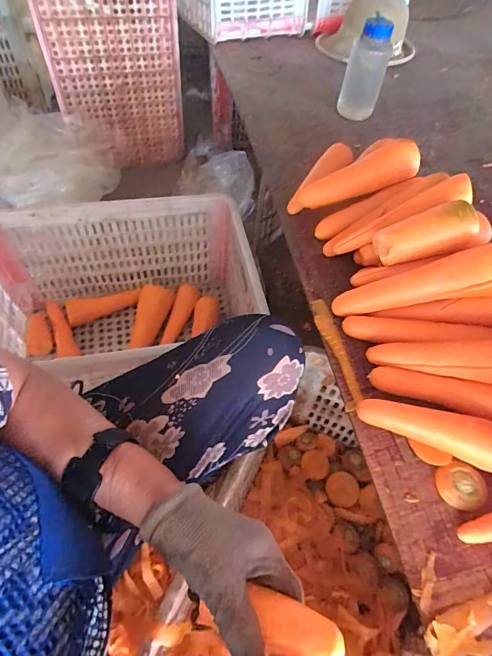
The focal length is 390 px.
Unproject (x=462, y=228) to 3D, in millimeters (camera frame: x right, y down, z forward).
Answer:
(275, -126, 490)

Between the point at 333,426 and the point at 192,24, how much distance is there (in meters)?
1.175

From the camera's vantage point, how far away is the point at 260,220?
0.995 metres

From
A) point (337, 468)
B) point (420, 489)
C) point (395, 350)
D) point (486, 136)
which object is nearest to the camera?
point (420, 489)

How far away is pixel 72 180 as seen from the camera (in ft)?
3.298

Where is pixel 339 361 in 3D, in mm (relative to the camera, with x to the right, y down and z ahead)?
(125, 45, 518)

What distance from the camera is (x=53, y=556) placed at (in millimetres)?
284

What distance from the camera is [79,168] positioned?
993 millimetres

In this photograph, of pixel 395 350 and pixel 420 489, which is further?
pixel 395 350

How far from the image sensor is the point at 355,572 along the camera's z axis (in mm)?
640

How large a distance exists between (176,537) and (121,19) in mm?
1151

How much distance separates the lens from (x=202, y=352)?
42.1 cm

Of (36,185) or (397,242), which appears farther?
(36,185)

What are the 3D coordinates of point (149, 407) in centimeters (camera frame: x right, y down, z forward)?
(-10.0, 8.3, 40.1)

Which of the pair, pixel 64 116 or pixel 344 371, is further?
pixel 64 116

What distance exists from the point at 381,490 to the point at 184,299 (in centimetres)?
59.6

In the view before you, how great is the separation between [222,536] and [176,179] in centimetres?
119.9

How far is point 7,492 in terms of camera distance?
27.9 centimetres

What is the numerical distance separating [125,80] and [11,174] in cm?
40.0

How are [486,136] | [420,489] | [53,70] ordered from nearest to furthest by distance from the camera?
1. [420,489]
2. [486,136]
3. [53,70]

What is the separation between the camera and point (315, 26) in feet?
3.618

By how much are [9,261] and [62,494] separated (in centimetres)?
64.1

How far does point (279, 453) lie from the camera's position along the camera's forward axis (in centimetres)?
78.1
